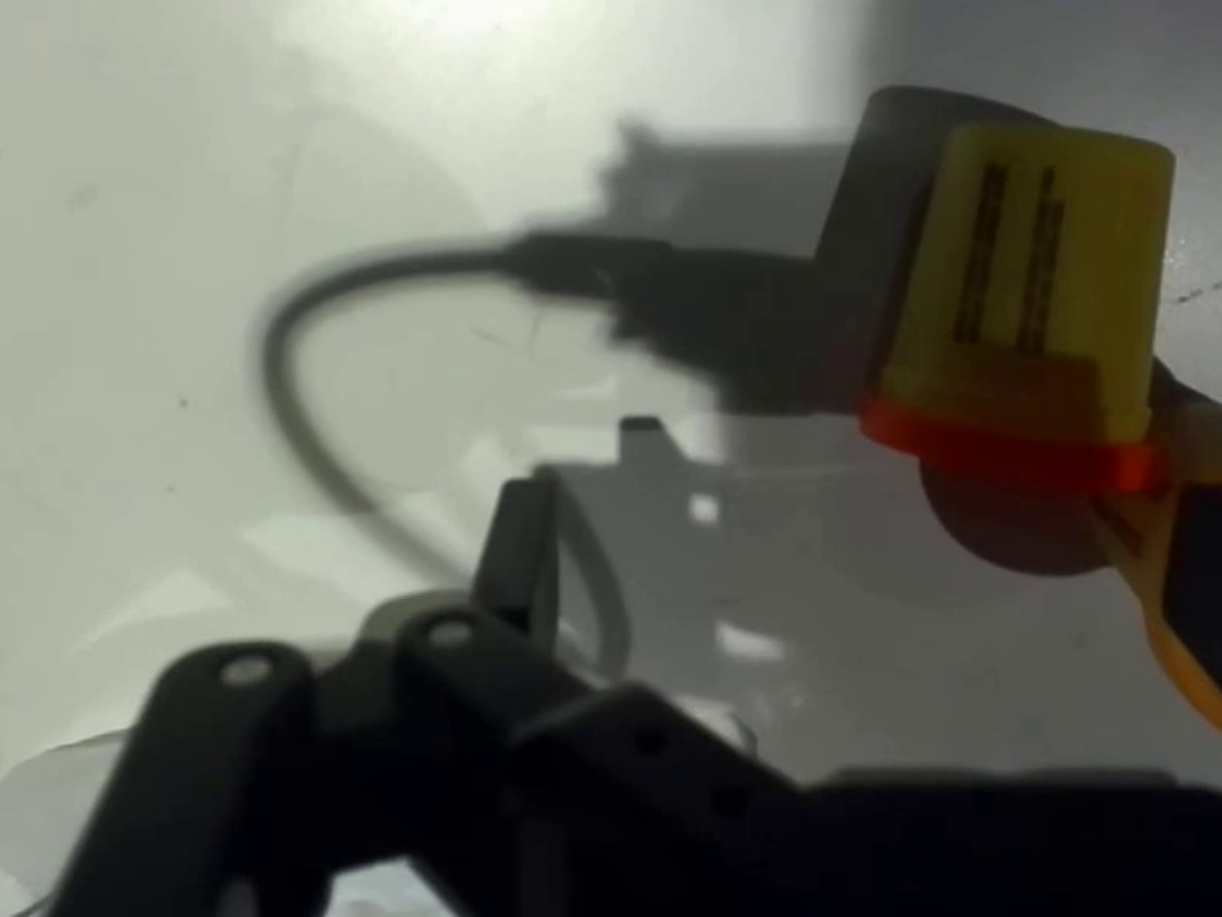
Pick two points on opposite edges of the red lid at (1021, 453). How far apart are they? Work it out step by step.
Actual size ≈ 5.0 cm
Edges: (861, 426), (1163, 478)
Size in the image = √((1163 - 861)² + (478 - 426)²) = 306 px
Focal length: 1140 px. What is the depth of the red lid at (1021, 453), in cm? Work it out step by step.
Distance from the camera = focal length · actual size / size in the image = 1140 · 5.0 / 306 = 18.6 cm
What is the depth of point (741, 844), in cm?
8.0
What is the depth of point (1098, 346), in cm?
18.5
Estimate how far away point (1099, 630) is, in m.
0.244
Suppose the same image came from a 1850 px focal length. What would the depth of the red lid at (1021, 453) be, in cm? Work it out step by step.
Distance from the camera = focal length · actual size / size in the image = 1850 · 5.0 / 306 = 30.2 cm
